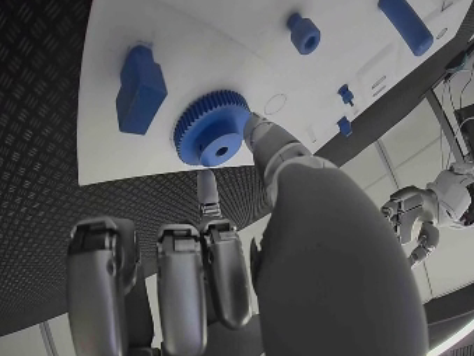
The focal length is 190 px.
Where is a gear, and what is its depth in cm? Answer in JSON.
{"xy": [214, 129], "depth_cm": 12.0}
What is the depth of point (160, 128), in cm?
11.4
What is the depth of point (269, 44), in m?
0.097
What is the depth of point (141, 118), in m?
0.066
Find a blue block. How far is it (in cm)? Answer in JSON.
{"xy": [140, 90], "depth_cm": 5.6}
